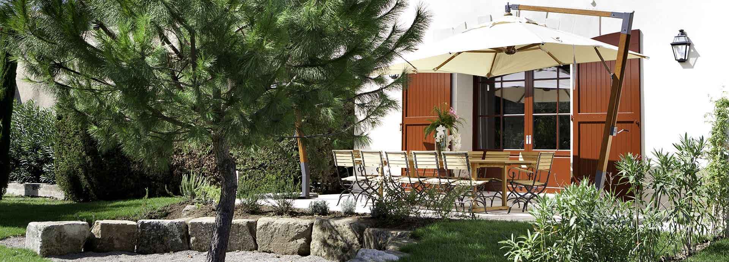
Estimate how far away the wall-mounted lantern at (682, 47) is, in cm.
594.9
